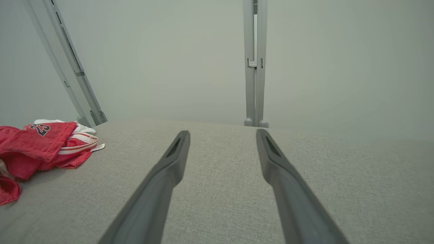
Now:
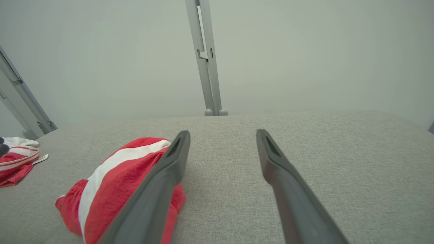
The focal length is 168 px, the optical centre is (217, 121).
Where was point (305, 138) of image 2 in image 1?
[373, 169]
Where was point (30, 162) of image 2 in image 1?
[89, 149]
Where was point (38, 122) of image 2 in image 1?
[91, 111]
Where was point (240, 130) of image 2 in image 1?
[294, 148]
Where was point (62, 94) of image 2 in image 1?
[115, 89]
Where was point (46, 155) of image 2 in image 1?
[103, 144]
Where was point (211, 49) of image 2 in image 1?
[261, 59]
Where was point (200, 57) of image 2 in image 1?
[249, 66]
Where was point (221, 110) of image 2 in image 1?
[261, 121]
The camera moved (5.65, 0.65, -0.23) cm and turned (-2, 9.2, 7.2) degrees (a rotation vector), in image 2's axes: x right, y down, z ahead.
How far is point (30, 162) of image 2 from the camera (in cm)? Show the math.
Same point in image 1: (89, 149)
Lens distortion: too large to triangulate
Depth ~ 36.8 cm
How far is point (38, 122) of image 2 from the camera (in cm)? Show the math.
Same point in image 1: (91, 111)
Lens distortion: too large to triangulate
Depth ~ 96.0 cm
